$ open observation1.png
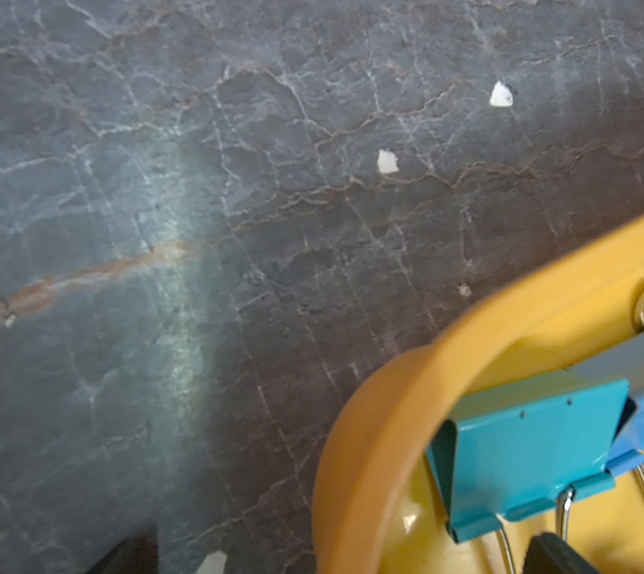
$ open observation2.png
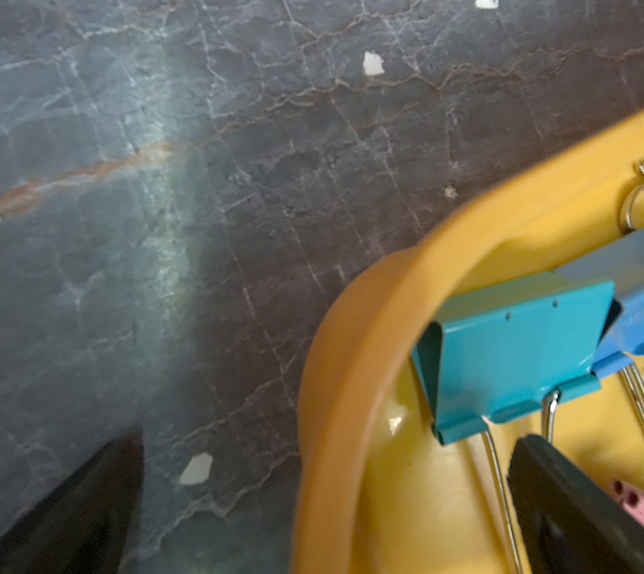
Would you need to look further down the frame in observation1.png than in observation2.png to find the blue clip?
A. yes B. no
A
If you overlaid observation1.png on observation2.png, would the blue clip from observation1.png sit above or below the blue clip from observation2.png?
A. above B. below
B
